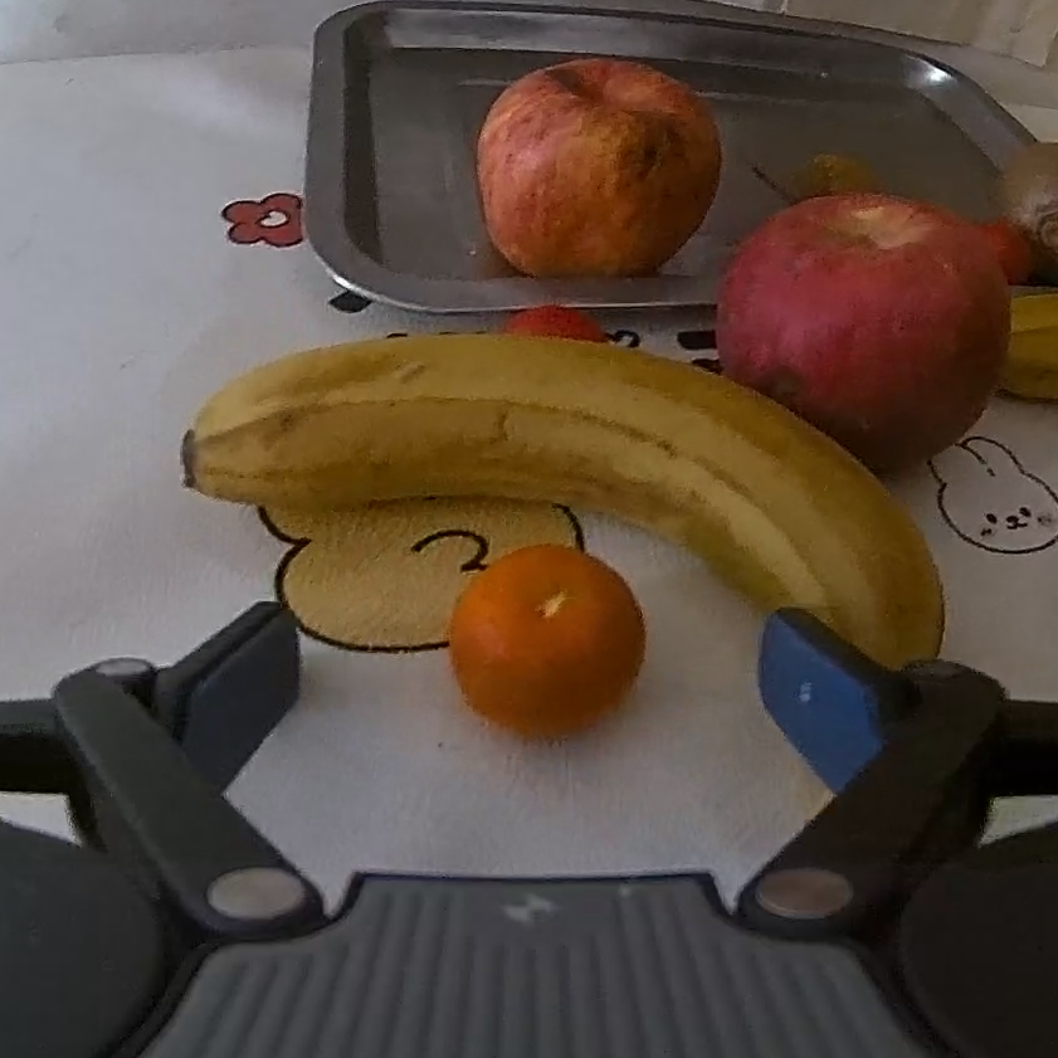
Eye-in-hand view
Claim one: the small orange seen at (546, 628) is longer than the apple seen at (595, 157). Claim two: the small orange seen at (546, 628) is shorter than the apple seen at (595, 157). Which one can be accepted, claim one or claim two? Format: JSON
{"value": "claim two"}
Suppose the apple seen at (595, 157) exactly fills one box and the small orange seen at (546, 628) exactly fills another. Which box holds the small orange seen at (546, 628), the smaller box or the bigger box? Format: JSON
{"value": "the smaller box"}
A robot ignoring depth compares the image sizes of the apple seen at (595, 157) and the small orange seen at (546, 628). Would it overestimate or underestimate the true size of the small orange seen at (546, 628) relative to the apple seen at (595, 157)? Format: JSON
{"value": "overestimate"}
